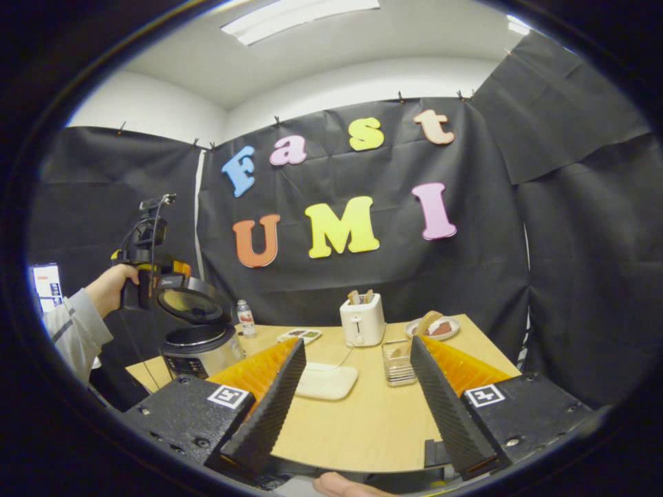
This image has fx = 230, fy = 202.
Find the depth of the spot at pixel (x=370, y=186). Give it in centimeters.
111.3 centimeters

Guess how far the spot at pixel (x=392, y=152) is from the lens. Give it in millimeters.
1096 millimeters

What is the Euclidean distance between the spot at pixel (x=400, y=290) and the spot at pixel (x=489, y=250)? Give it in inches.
19.7 inches

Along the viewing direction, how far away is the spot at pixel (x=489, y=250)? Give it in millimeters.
874 millimeters

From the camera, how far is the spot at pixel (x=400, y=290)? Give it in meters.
0.997 meters

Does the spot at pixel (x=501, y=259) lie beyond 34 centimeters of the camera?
yep

